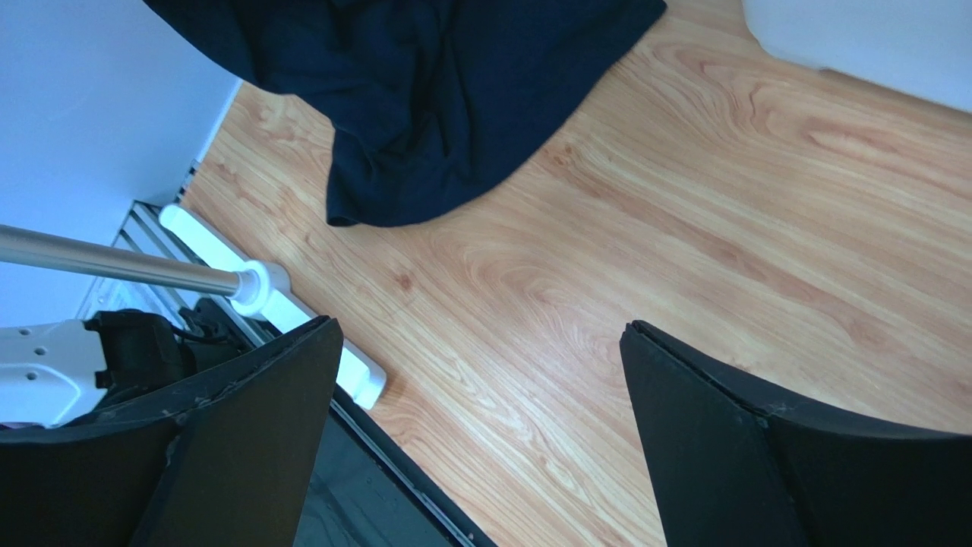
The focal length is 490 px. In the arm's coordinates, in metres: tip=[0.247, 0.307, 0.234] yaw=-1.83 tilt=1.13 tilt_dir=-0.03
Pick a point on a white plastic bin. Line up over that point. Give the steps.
White plastic bin: pixel (896, 42)
Going straight down, the gripper lands at: (616, 349)
Offset right in the image ~ 0.155 m
Offset up in the image ~ 0.140 m
Image right, in the arm's axes = (cos(yaw), sin(yaw)) = (cos(-1.83), sin(-1.83)) = (-0.256, -0.967)
Image up, in the arm's axes = (-sin(yaw), cos(yaw)) = (0.967, -0.256)
Move = offset right * image right + offset up * image up = 0.155 * (-0.256, -0.967) + 0.140 * (0.967, -0.256) = (0.096, -0.186) m
Target = tip + move = (0.247, 0.307) + (0.096, -0.186) = (0.343, 0.121) m
Length of the move = sqrt(0.096**2 + (-0.186)**2) = 0.209 m
Already lined up (within 0.02 m)? 0.209 >= 0.02, so no
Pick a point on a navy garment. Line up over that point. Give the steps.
Navy garment: pixel (446, 82)
Going straight down, the gripper lands at: (616, 349)
Offset right in the image ~ -0.129 m
Offset up in the image ~ 0.233 m
Image right, in the arm's axes = (cos(yaw), sin(yaw)) = (cos(-1.83), sin(-1.83)) = (-0.256, -0.967)
Image up, in the arm's axes = (-sin(yaw), cos(yaw)) = (0.967, -0.256)
Move = offset right * image right + offset up * image up = -0.129 * (-0.256, -0.967) + 0.233 * (0.967, -0.256) = (0.258, 0.065) m
Target = tip + move = (0.247, 0.307) + (0.258, 0.065) = (0.505, 0.372) m
Length of the move = sqrt(0.258**2 + 0.065**2) = 0.266 m
Already lined up (within 0.02 m)? 0.266 >= 0.02, so no
